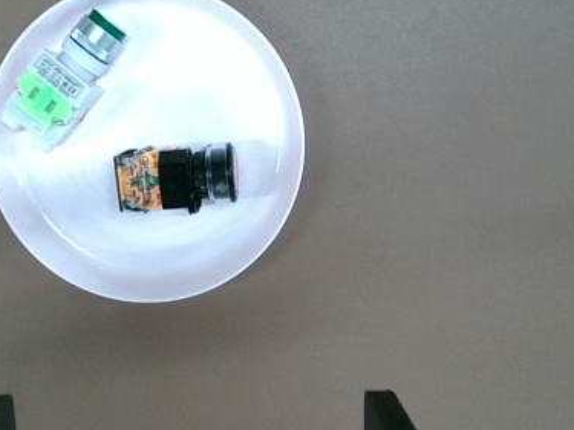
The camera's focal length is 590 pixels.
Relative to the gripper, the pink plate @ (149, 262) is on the left.
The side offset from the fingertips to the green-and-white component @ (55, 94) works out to 8.2 centimetres left.
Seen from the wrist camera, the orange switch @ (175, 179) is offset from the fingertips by 1.7 centimetres left.
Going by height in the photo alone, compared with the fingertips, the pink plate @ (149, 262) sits higher.
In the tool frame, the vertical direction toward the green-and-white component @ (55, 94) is up.
